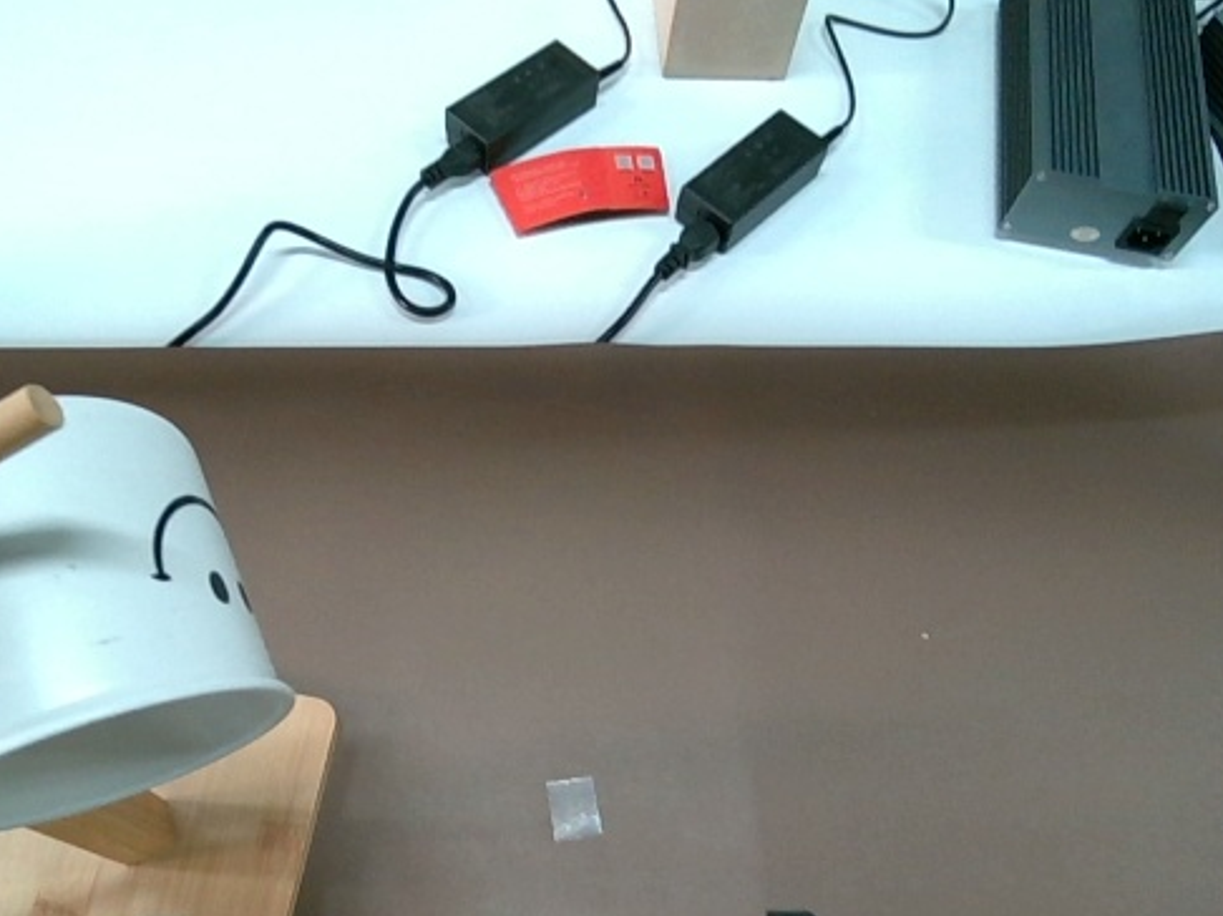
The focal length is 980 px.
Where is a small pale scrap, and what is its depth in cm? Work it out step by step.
Pixel: (572, 798)
Endpoints: (569, 778), (579, 840)
Span in pixels = sqrt((579 - 569)^2 + (840 - 778)^2) = 63 px
True span: about 3.1 cm
Depth = focal length * true span / span in pixels = 980 * 3.1 / 63 = 48.2 cm
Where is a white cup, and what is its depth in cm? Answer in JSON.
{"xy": [69, 585], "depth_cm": 22.1}
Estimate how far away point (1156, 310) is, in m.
0.65
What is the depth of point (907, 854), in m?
0.49
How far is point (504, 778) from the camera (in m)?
0.49
